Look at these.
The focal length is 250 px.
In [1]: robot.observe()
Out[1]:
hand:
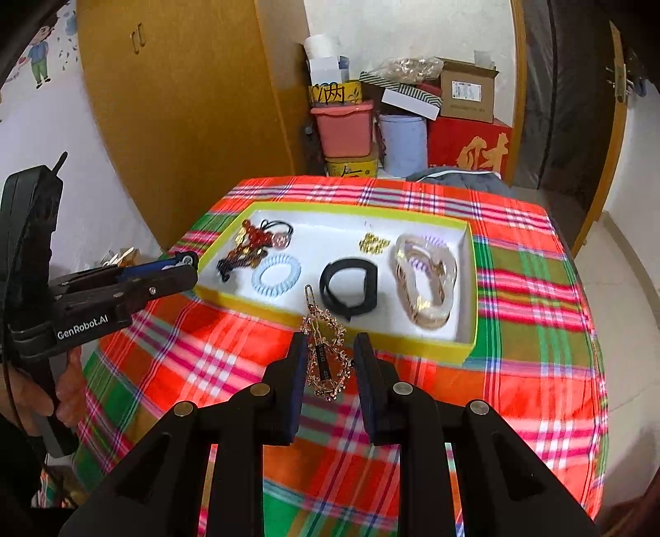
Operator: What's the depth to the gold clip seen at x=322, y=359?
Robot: 122 mm.
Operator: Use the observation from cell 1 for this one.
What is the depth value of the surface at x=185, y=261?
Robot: 181 mm.
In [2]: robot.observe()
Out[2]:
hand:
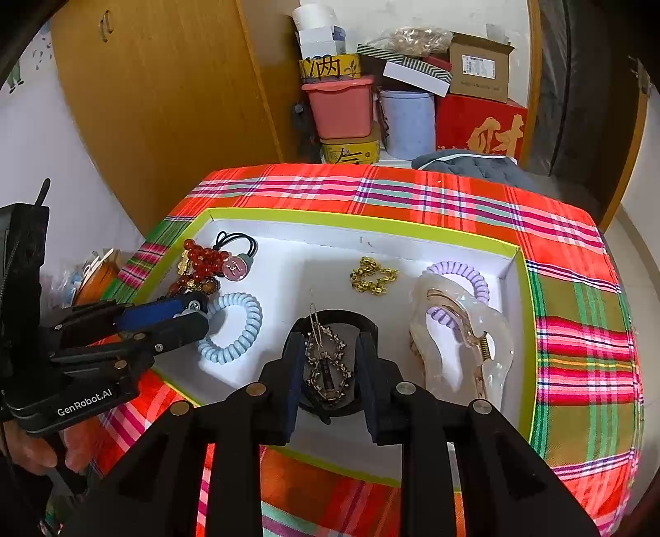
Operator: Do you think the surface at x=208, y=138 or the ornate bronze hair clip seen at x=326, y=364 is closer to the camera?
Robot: The ornate bronze hair clip seen at x=326, y=364.
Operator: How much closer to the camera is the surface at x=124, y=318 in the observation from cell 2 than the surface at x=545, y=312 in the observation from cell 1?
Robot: 50 mm.
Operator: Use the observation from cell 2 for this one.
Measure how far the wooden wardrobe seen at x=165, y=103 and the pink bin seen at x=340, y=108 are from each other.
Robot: 526 mm.
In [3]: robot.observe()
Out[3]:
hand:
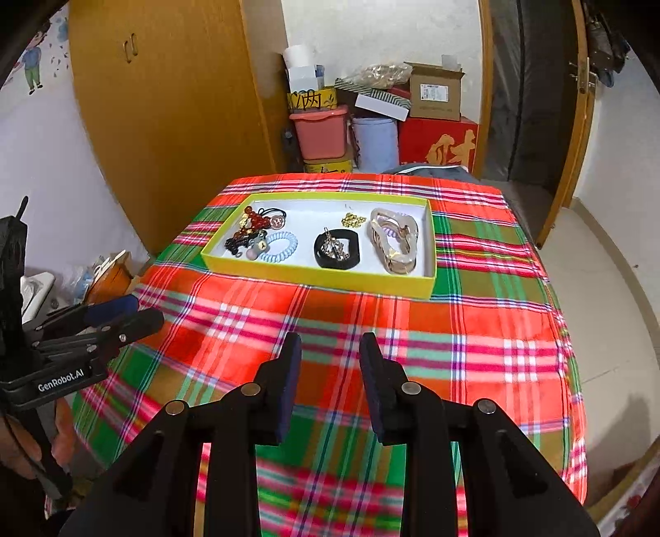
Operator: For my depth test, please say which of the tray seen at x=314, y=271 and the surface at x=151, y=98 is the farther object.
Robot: The surface at x=151, y=98.
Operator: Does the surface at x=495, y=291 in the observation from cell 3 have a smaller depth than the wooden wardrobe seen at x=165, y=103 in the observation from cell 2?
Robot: Yes.
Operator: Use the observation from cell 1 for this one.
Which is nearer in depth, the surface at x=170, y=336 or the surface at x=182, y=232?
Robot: The surface at x=170, y=336.
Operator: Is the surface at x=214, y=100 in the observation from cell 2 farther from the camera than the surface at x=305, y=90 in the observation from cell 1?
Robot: No.
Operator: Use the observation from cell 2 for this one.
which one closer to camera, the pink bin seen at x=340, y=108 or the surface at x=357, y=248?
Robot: The surface at x=357, y=248.
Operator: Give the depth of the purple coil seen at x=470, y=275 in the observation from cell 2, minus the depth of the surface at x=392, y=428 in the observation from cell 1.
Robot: 98 mm.
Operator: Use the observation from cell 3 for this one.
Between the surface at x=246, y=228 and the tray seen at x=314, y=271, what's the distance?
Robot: 157 mm.
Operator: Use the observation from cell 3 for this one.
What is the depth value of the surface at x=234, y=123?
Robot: 645 mm.
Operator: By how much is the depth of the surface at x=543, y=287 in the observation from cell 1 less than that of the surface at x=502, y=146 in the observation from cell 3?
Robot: 1046 mm.
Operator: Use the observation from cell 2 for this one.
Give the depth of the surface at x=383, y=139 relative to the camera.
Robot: 826 mm.
